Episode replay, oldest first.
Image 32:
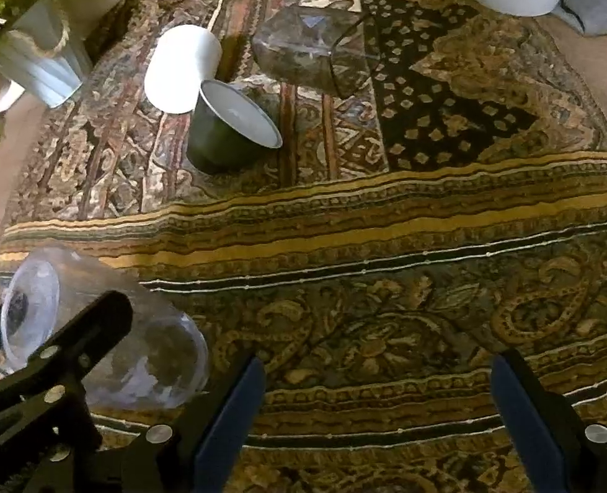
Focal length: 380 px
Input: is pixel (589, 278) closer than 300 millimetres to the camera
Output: yes
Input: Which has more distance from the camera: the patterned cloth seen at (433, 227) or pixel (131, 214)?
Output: pixel (131, 214)
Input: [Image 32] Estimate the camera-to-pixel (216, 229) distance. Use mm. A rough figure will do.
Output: approx. 271 millimetres
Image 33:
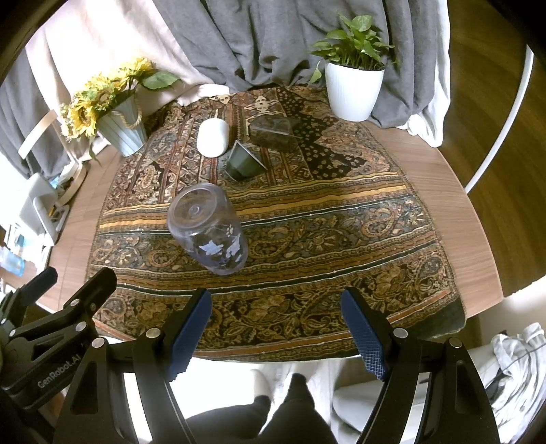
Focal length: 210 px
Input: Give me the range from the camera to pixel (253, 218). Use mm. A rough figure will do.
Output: approx. 319 millimetres
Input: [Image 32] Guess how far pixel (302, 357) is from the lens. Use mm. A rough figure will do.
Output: approx. 214 millimetres
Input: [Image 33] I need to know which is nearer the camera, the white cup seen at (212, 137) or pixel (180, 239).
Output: pixel (180, 239)
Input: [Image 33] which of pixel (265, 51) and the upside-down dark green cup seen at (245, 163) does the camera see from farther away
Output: pixel (265, 51)
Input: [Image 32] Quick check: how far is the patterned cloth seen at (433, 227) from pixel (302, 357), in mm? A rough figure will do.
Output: approx. 112 millimetres
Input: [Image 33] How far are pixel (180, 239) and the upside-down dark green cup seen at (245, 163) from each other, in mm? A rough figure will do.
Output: approx. 190 millimetres
